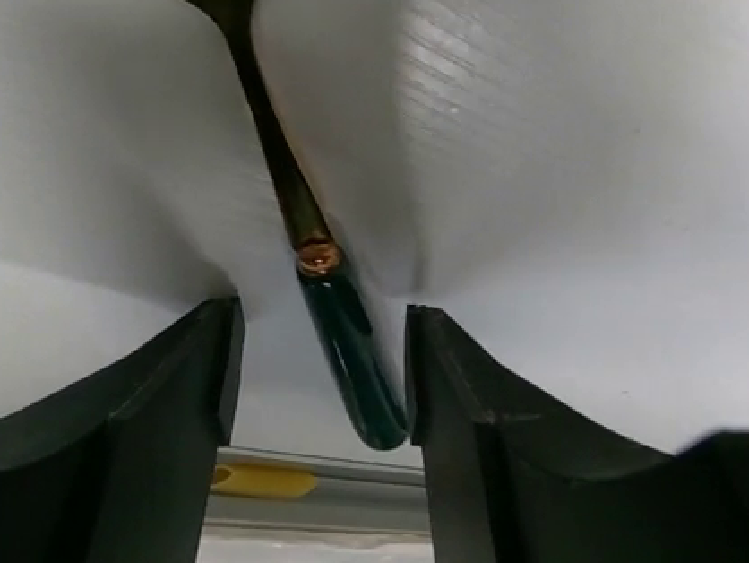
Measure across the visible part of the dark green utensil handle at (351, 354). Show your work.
True span ≈ 1.1 cm
Edge pixels: (331, 362), (376, 346)
Span in pixels = √((376 − 331)² + (362 − 346)²) = 48 px
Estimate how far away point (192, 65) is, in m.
0.102
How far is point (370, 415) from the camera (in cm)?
17.3
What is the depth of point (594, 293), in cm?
16.4
